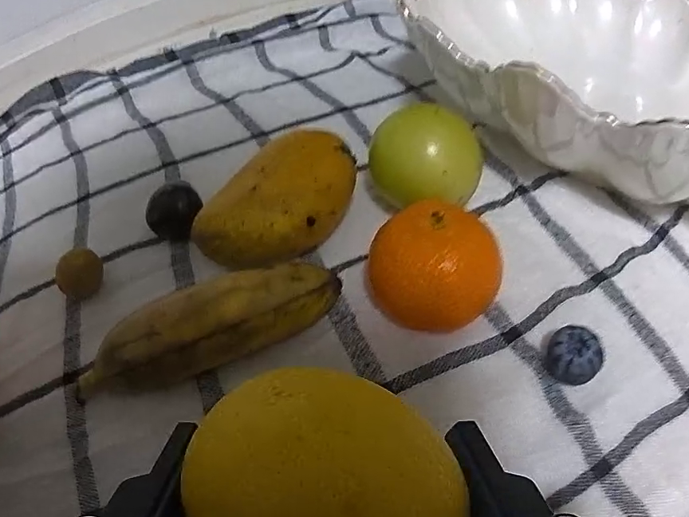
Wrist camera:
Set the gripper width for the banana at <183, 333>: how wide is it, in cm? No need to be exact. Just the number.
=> 3
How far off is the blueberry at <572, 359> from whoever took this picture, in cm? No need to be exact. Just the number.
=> 15
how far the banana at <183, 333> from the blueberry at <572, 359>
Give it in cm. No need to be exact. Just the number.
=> 13
